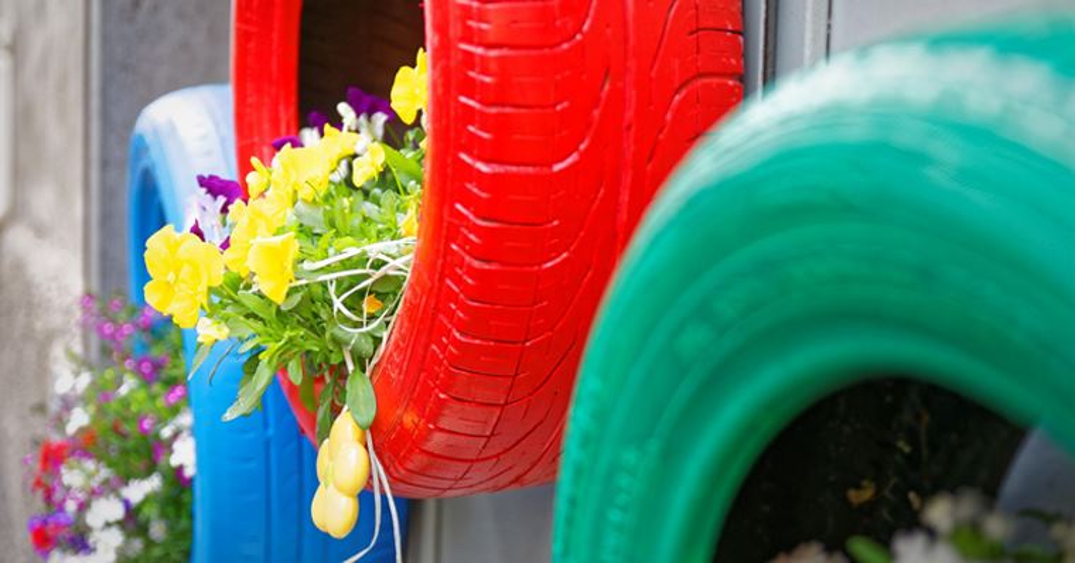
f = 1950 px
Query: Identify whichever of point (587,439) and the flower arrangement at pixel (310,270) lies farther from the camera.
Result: the flower arrangement at pixel (310,270)
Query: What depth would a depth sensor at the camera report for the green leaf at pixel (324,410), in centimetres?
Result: 137 centimeters
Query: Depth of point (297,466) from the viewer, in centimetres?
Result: 169 centimeters
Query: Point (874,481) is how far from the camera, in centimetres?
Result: 107 centimeters
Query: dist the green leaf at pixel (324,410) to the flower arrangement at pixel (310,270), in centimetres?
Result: 10 centimeters
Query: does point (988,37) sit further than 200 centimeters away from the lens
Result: nope
